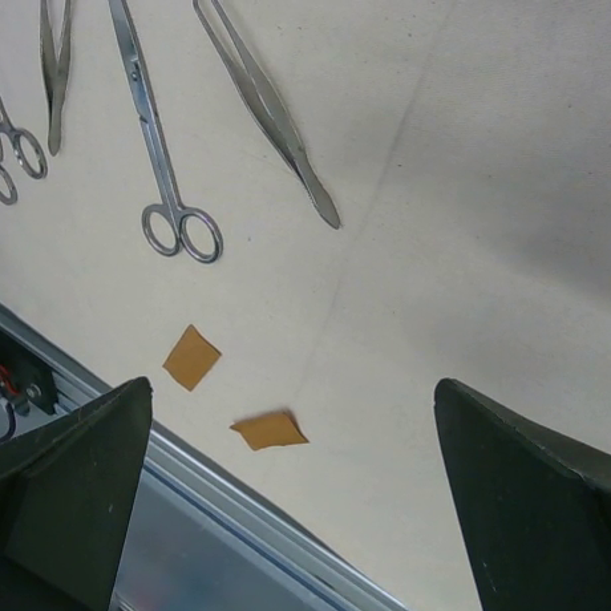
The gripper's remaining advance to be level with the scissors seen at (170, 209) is 12.8 cm.
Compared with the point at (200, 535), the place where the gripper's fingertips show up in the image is higher.
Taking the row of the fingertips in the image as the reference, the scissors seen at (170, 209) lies above it.
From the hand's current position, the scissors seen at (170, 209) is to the left.
